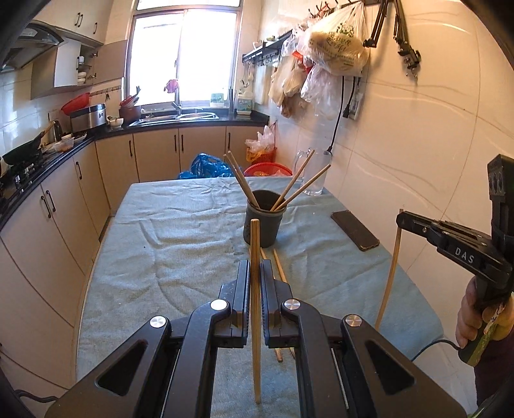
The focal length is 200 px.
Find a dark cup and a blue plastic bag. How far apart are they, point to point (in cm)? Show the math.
Dark cup: pixel (266, 198), depth ≈ 42.8 cm
Blue plastic bag: pixel (206, 166), depth ≈ 99.0 cm
Difference across the image ≈ 35.6 cm
Depth difference = 99.0 - 42.8 = 56.2 cm
Straight-line distance = √(difference across the image² + depth difference²) = √(35.6² + 56.2²) = 66.5 cm
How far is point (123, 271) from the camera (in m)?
0.312
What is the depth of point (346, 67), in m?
0.506
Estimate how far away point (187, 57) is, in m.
1.426
